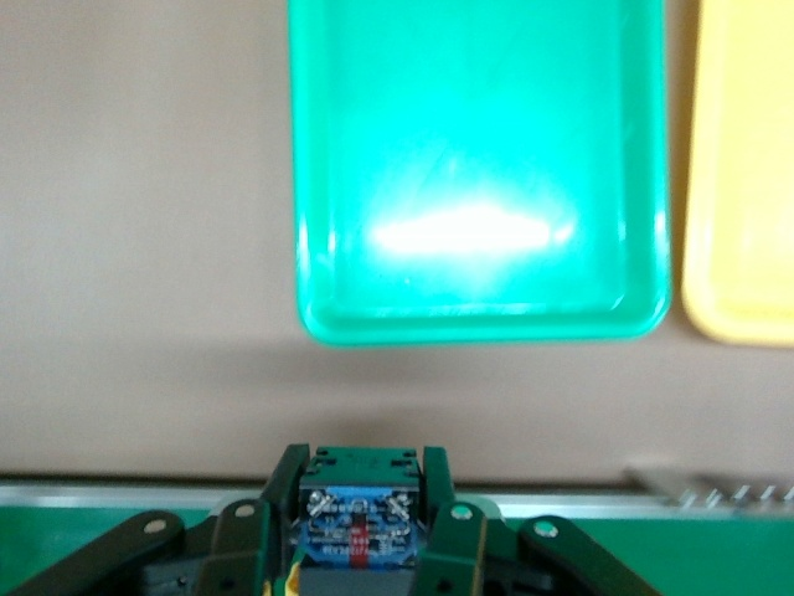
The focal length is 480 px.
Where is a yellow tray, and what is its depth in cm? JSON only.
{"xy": [740, 217], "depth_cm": 33.6}
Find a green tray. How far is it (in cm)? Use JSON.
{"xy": [480, 167], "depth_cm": 34.6}
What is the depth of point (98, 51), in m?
0.36
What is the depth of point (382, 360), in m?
0.35
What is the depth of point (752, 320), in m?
0.32
